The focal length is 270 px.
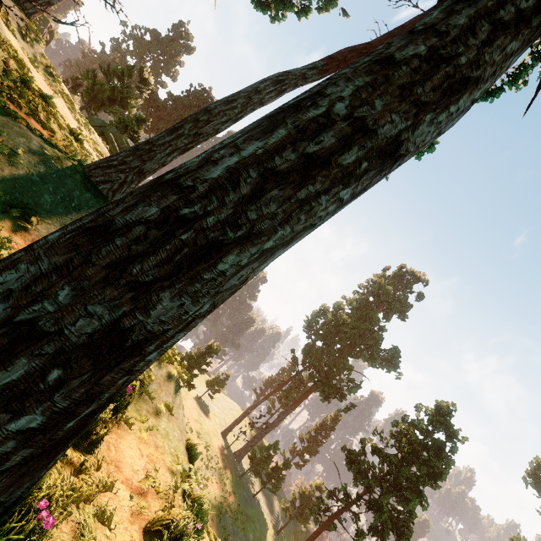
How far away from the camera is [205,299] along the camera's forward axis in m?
1.90

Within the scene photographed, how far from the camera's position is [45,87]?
1059 centimetres

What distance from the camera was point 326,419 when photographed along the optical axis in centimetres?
5262

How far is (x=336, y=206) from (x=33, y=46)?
1721 centimetres

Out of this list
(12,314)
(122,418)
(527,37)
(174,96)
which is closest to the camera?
(12,314)

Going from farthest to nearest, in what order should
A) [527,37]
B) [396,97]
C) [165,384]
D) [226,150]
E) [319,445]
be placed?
1. [319,445]
2. [165,384]
3. [527,37]
4. [396,97]
5. [226,150]

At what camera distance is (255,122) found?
2.08 m

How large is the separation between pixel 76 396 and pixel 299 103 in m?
2.46

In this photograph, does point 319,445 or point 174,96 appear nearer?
point 174,96

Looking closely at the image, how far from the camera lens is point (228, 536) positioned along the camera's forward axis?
25.8 m

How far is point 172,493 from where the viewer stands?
3.37 m

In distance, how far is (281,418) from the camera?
40562mm

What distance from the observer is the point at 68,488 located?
2355 millimetres

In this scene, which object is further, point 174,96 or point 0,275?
point 174,96

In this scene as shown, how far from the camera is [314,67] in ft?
28.5

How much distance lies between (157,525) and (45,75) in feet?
55.6

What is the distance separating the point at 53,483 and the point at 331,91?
3.78 m

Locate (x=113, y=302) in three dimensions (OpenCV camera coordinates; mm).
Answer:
(-915, 185, 1579)

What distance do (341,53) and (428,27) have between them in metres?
8.52

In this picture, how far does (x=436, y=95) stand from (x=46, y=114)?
1135cm

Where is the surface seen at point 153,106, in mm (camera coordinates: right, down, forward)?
(-19138, -26739, 44219)

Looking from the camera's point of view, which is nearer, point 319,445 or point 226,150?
point 226,150

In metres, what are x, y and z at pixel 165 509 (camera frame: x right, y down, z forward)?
(-1.21, 2.75, 3.12)
